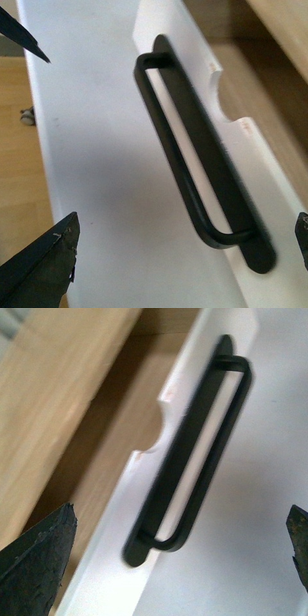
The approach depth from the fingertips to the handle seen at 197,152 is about 10 cm.
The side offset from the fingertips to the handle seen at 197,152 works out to 2 cm to the right.
